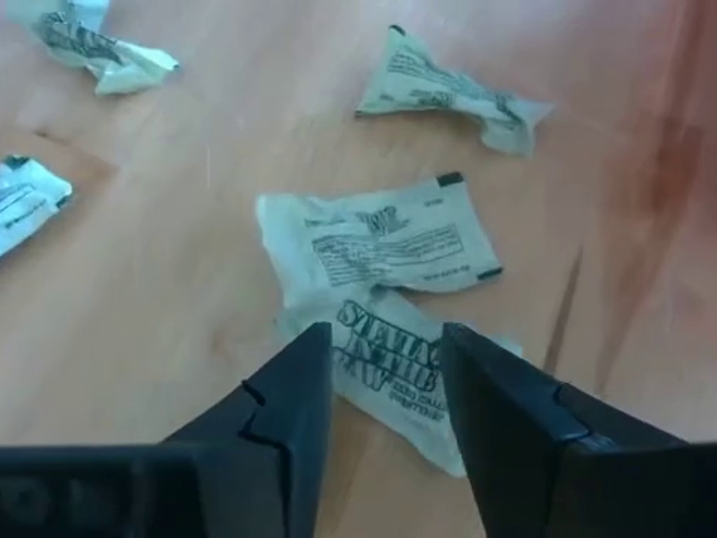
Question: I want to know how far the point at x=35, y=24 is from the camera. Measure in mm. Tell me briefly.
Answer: Roughly 151 mm.

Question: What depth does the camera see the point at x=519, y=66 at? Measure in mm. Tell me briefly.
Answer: The point at x=519, y=66 sits about 150 mm away.

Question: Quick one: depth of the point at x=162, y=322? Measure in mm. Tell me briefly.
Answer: Around 128 mm.

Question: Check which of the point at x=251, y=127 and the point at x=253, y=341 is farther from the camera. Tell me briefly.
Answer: That's the point at x=251, y=127.

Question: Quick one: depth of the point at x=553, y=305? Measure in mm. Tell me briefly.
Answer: Looks like 126 mm.

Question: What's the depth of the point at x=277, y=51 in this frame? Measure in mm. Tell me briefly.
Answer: 155 mm.

